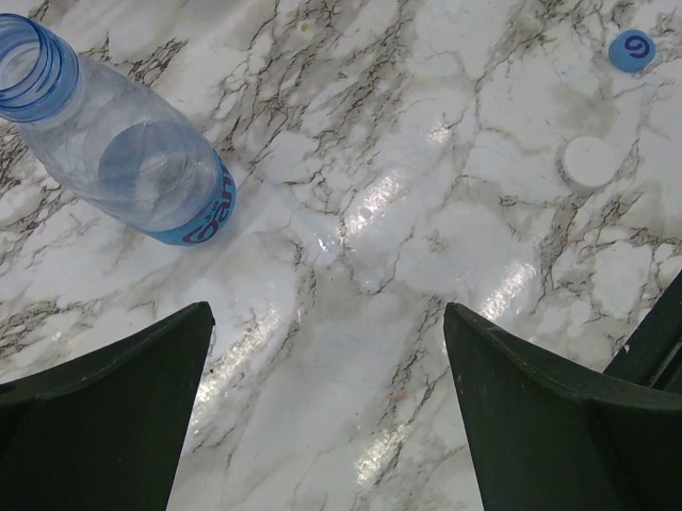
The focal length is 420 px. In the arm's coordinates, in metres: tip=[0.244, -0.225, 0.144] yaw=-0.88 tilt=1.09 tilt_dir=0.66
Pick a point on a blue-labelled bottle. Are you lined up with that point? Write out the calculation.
Blue-labelled bottle: at (104, 135)
Spot straight below the gripper: (326, 331)
Offset right in the picture ≈ -0.083 m
Offset up in the picture ≈ 0.066 m
Picture right, in the arm's axes = (cos(yaw), sin(yaw)) = (cos(-0.88), sin(-0.88)) = (0.637, -0.771)
Picture up, in the arm's axes = (-sin(yaw), cos(yaw)) = (0.771, 0.637)
Move = offset right * picture right + offset up * picture up = -0.083 * (0.637, -0.771) + 0.066 * (0.771, 0.637) = (-0.002, 0.106) m
Target = tip + move = (0.244, -0.225) + (-0.002, 0.106) = (0.242, -0.119) m
Length of the move = sqrt((-0.002)^2 + 0.106^2) = 0.106 m
Lined up (within 0.02 m)? 0.106 >= 0.02, so no
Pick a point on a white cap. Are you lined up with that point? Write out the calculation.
White cap: at (588, 160)
Spot straight below the gripper: (326, 331)
Offset right in the picture ≈ 0.186 m
Offset up in the picture ≈ 0.118 m
Picture right, in the arm's axes = (cos(yaw), sin(yaw)) = (cos(-0.88), sin(-0.88)) = (0.637, -0.771)
Picture up, in the arm's axes = (-sin(yaw), cos(yaw)) = (0.771, 0.637)
Move = offset right * picture right + offset up * picture up = 0.186 * (0.637, -0.771) + 0.118 * (0.771, 0.637) = (0.209, -0.068) m
Target = tip + move = (0.244, -0.225) + (0.209, -0.068) = (0.453, -0.293) m
Length of the move = sqrt(0.209^2 + (-0.068)^2) = 0.220 m
Lined up (within 0.02 m)? 0.220 >= 0.02, so no
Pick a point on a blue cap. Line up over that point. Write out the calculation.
Blue cap: at (633, 48)
Spot straight below the gripper: (326, 331)
Offset right in the picture ≈ 0.232 m
Offset up in the picture ≈ 0.209 m
Picture right, in the arm's axes = (cos(yaw), sin(yaw)) = (cos(-0.88), sin(-0.88)) = (0.637, -0.771)
Picture up, in the arm's axes = (-sin(yaw), cos(yaw)) = (0.771, 0.637)
Move = offset right * picture right + offset up * picture up = 0.232 * (0.637, -0.771) + 0.209 * (0.771, 0.637) = (0.309, -0.046) m
Target = tip + move = (0.244, -0.225) + (0.309, -0.046) = (0.553, -0.271) m
Length of the move = sqrt(0.309^2 + (-0.046)^2) = 0.312 m
Already lined up (within 0.02 m)? 0.312 >= 0.02, so no
